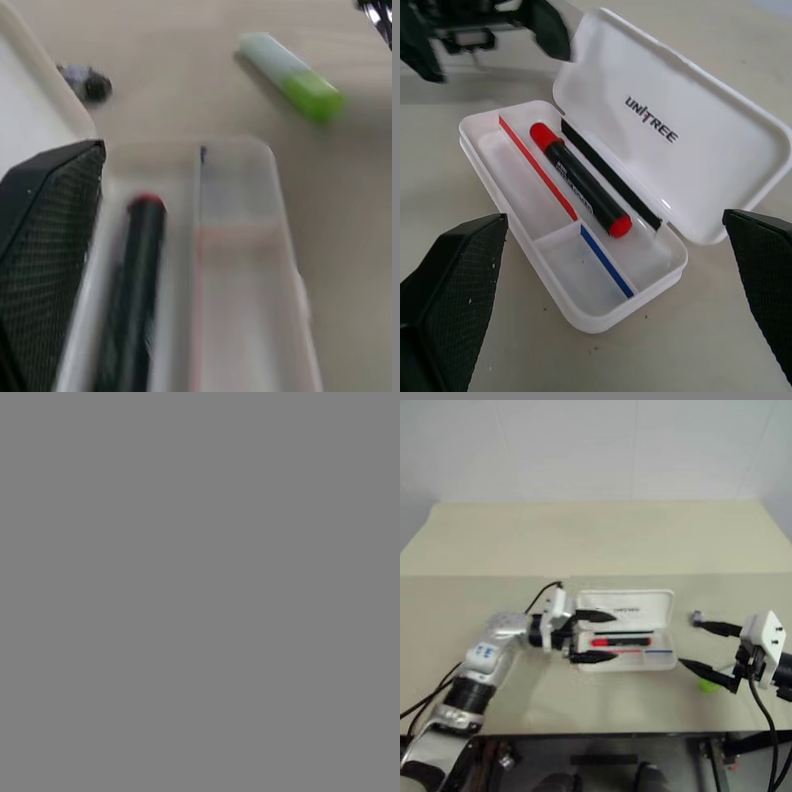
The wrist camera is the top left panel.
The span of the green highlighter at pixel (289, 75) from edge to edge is 25 mm.
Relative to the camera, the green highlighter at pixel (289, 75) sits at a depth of 297 mm.
